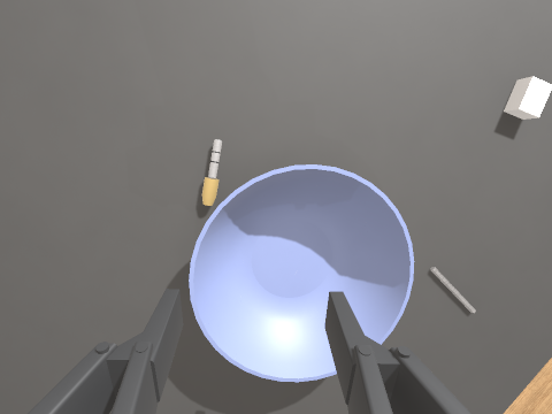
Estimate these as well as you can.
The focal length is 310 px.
Operator: Tell me the distance between the camera and the bowl at pixel x=294, y=266. I need it in millimeters. Format: JSON
Robot: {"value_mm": 264}
Operator: Can you measure the block at pixel x=528, y=98 to the bowl at pixel x=294, y=266? I need it in millimeters. Format: JSON
Robot: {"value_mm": 231}
Operator: Estimate the real-world distance between point x=29, y=329 and the plug at pixel x=212, y=179. I need it in millimeters. Format: JSON
Robot: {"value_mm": 193}
Operator: Looking at this photo, what's the depth of point x=29, y=329? I need it in millimeters. Format: JSON
Robot: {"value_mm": 238}
Operator: Of the block at pixel x=528, y=98 and point x=162, y=83, which lies nearer to the camera? Format: JSON
Robot: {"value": "point x=162, y=83"}
Operator: I want to know how far the plug at pixel x=212, y=179 is from the camera. I need it in millimeters. Format: JSON
Robot: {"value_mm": 232}
Operator: How far does point x=236, y=82 lie from the point of view of this shot? I need it in millimeters. Format: JSON
Robot: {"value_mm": 233}
Operator: camera to point x=8, y=81 distance pls
I need it in millimeters. Format: JSON
Robot: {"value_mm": 206}
